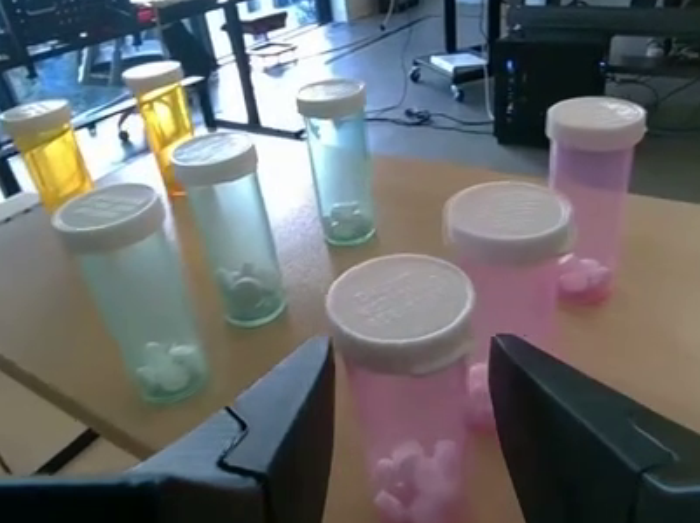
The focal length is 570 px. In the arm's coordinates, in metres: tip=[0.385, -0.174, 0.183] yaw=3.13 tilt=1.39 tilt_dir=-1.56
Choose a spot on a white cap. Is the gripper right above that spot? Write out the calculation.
White cap: at (400, 297)
Spot straight below the gripper: (422, 356)
Error right in the image ≈ -0.003 m
Error up in the image ≈ 0.006 m
Image right, in the arm's axes = (cos(yaw), sin(yaw)) = (cos(3.13), sin(3.13)) = (-1.000, 0.012)
Image up, in the arm's axes = (-sin(yaw), cos(yaw)) = (-0.012, -1.000)
Move = error right × image right + error up × image up = -0.003 × (-1.000, 0.012) + 0.006 × (-0.012, -1.000) = (0.003, -0.006) m
Target = tip + move = (0.385, -0.174) + (0.003, -0.006) = (0.388, -0.180) m
Length of the move = √(0.003² + (-0.006)²) = 0.007 m
Lined up (within 0.02 m)? 0.007 < 0.02, so yes
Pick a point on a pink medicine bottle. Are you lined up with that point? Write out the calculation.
Pink medicine bottle: at (508, 217)
Spot straight below the gripper: (422, 356)
Error right in the image ≈ 0.021 m
Error up in the image ≈ 0.019 m
Image right, in the arm's axes = (cos(yaw), sin(yaw)) = (cos(3.13), sin(3.13)) = (-1.000, 0.012)
Image up, in the arm's axes = (-sin(yaw), cos(yaw)) = (-0.012, -1.000)
Move = error right × image right + error up × image up = 0.021 × (-1.000, 0.012) + 0.019 × (-0.012, -1.000) = (-0.021, -0.019) m
Target = tip + move = (0.385, -0.174) + (-0.021, -0.019) = (0.364, -0.193) m
Length of the move = √((-0.021)² + (-0.019)²) = 0.028 m
Lined up (within 0.02 m)? 0.028 ≥ 0.02, so no
